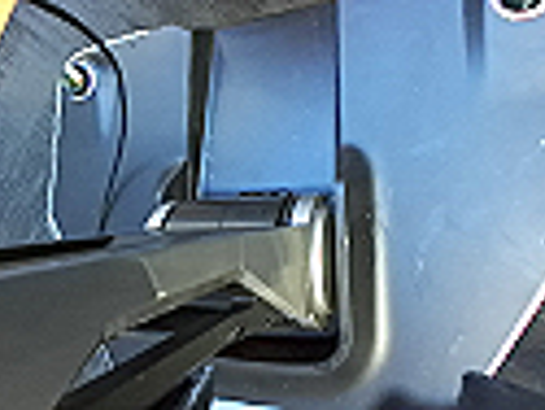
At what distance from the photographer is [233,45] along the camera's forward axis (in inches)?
20.60

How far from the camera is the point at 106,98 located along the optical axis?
532 millimetres

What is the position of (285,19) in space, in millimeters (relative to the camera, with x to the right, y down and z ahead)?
(17, -245, 504)

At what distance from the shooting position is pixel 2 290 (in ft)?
0.363

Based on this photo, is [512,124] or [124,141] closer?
[512,124]

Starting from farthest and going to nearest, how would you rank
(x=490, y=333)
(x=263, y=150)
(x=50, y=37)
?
(x=50, y=37)
(x=263, y=150)
(x=490, y=333)

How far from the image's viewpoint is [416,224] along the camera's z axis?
37.4 centimetres

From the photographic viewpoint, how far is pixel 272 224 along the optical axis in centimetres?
34.0

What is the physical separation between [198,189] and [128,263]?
13.08 inches

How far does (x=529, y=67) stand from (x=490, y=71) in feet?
0.108

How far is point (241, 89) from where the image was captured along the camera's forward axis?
503mm

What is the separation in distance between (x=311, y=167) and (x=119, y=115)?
0.909 ft

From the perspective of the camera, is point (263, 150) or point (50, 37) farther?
point (50, 37)

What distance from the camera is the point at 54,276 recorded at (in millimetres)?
125

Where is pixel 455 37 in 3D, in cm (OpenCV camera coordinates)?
(18.5, -16.9, 38.3)

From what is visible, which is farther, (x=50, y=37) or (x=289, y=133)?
(x=50, y=37)

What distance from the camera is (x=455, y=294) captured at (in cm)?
35.5

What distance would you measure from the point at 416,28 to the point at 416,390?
363 millimetres

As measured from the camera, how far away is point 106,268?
5.68 inches

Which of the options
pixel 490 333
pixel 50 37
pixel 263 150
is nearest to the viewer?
pixel 490 333

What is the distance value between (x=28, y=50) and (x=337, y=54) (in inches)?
33.88

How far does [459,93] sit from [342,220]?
0.562ft

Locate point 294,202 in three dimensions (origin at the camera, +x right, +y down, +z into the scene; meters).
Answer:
(0.020, -0.002, 0.356)
